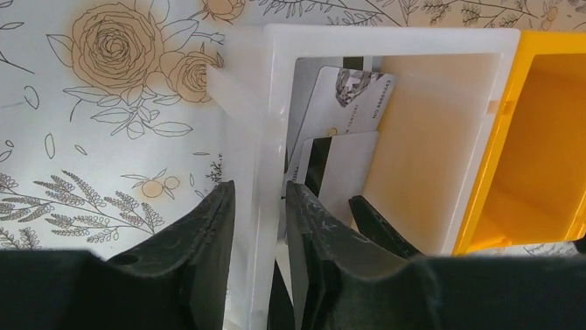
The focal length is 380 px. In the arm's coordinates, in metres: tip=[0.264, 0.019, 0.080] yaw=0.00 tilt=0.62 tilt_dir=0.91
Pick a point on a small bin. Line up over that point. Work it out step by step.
Small bin: at (555, 157)
Where the gripper would land: (262, 191)
Gap right in the image ≈ 0.226 m
Gap up in the image ≈ -0.032 m (as if seen from straight overhead; perspective puts the point's pixel above the landing spot)
Image right, in the arm's axes = (cos(yaw), sin(yaw)) = (cos(0.00), sin(0.00)) = (1.000, 0.000)
Image up, in the arm's axes = (-sin(yaw), cos(yaw)) = (0.000, 1.000)
Move = gap right × image right + gap up × image up = 0.226 × (1.000, 0.000) + (-0.032) × (0.000, 1.000) = (0.226, -0.032) m
New position = tip + move = (0.264, 0.019) + (0.226, -0.032) = (0.490, -0.013) m
Distance to move = √(0.226² + (-0.032)²) = 0.228 m
Already lined up (within 0.02 m)? 0.228 ≥ 0.02, so no
